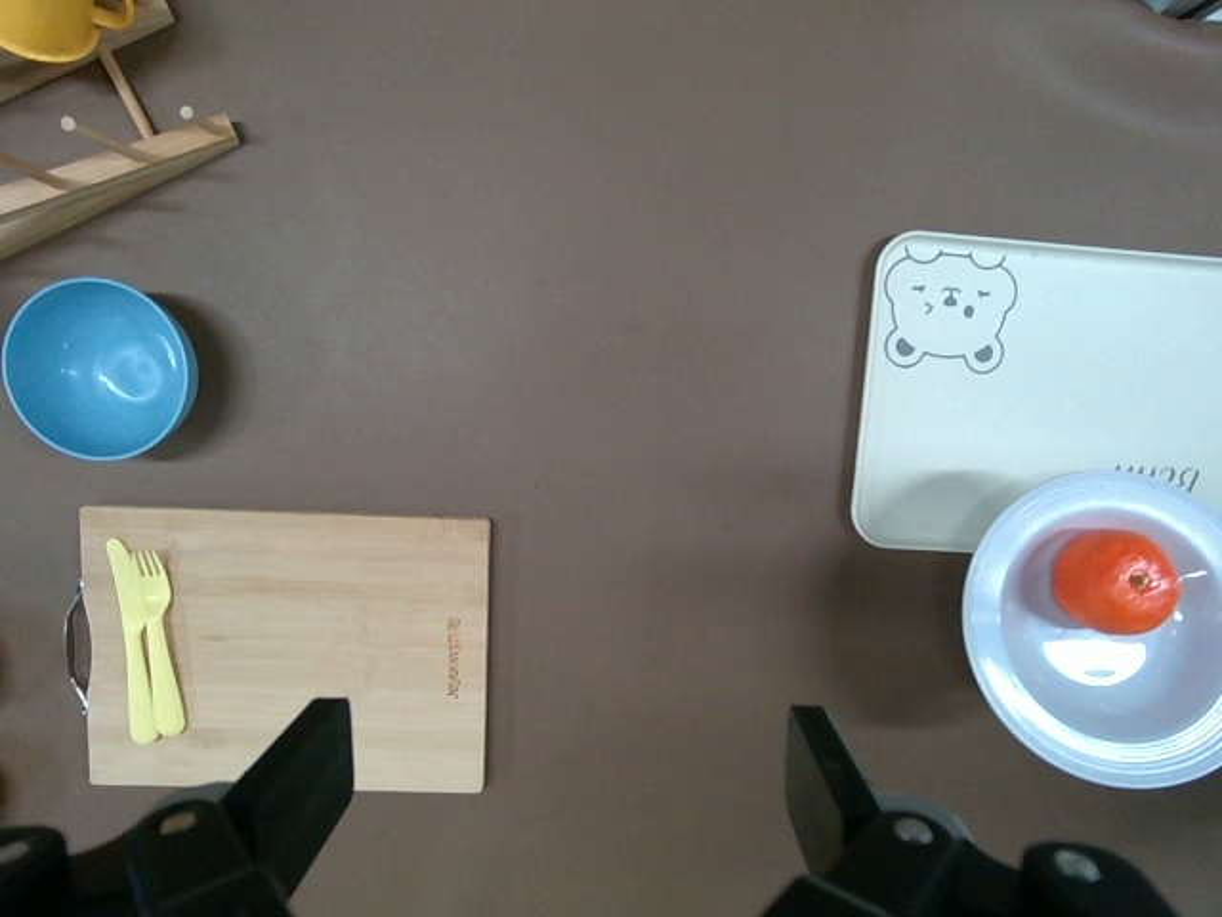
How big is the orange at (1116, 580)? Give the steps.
Real size ≈ 7.4 cm
Edge pixels: (1116, 530), (1116, 633)
Size in pixels = 633 - 530 = 103 px
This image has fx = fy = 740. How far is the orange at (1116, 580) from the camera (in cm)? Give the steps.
Depth = focal length · real size / size in pixels = 740 · 7.4 / 103 = 53.2 cm
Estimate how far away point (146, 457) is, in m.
0.603
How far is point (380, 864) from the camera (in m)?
0.647
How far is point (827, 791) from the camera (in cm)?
12.0
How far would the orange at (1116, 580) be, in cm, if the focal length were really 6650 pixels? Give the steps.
Depth = focal length · real size / size in pixels = 6650 · 7.4 / 103 = 477.8 cm
